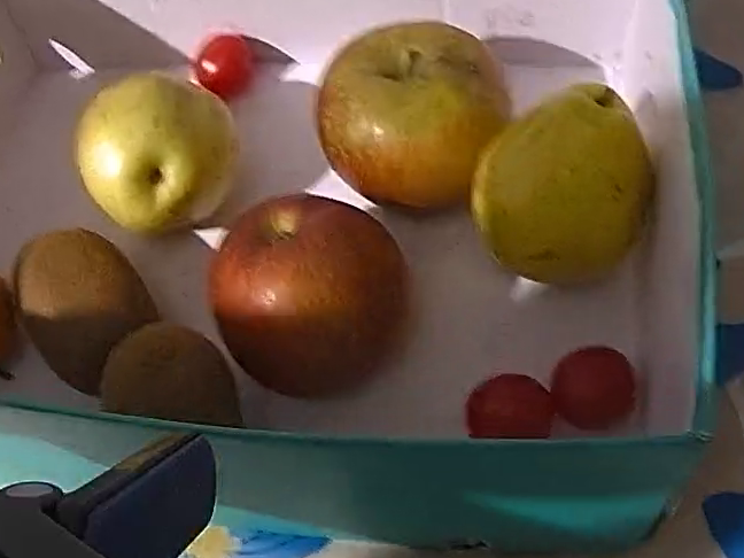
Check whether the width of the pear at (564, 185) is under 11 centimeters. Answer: yes
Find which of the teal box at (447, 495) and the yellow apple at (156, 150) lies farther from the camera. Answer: the yellow apple
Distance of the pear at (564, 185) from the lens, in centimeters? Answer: 25.8 centimeters
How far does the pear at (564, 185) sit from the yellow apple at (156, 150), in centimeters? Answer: 14.2 centimeters
